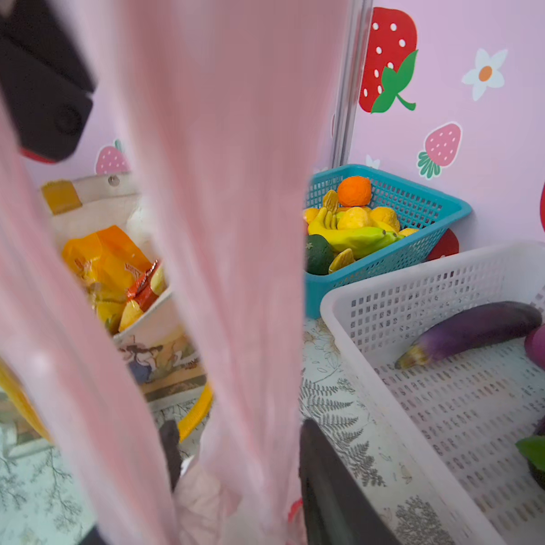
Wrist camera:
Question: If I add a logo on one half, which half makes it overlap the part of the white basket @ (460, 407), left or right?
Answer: right

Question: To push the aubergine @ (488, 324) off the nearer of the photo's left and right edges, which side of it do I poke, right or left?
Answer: left

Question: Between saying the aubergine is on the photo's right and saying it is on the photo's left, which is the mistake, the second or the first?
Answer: the second

